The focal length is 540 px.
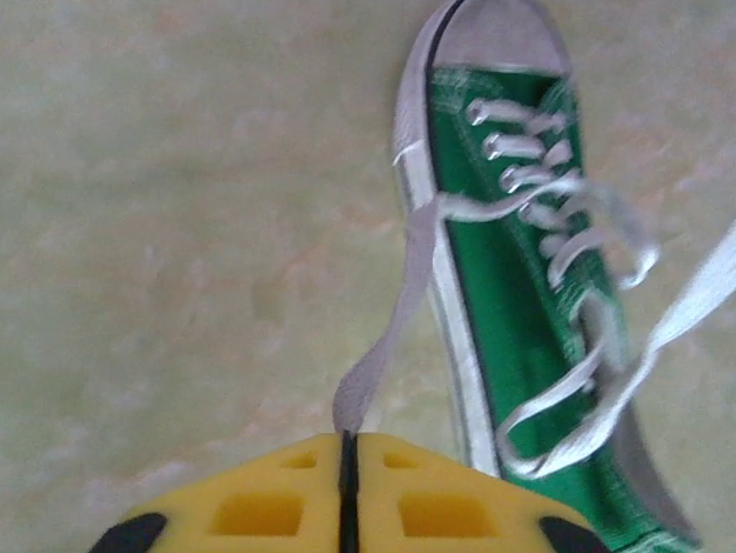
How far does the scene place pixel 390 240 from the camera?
0.817 feet

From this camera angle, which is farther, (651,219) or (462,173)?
(651,219)

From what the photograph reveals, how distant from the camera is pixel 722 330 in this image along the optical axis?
31.2 cm

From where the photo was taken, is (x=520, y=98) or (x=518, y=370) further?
(x=520, y=98)

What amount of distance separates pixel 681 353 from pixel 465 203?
160mm

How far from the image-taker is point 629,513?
0.629ft

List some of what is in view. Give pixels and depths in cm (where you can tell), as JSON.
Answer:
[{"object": "shoe", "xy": [510, 286], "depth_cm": 22.3}, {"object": "white lace", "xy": [412, 273]}]

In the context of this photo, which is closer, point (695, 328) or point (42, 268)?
point (42, 268)

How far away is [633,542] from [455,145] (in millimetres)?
164

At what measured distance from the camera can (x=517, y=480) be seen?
212 millimetres

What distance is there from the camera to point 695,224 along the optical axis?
0.324m

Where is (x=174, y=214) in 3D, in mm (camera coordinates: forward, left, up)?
(216, 79, 25)

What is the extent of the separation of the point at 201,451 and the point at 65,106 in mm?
147

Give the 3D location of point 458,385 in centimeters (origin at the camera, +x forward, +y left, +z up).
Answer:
(23.7, -3.9, -4.7)

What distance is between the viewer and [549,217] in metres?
0.218

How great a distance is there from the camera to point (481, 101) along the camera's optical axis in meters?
0.238

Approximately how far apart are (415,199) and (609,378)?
10.7 centimetres

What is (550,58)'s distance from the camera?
0.828 ft
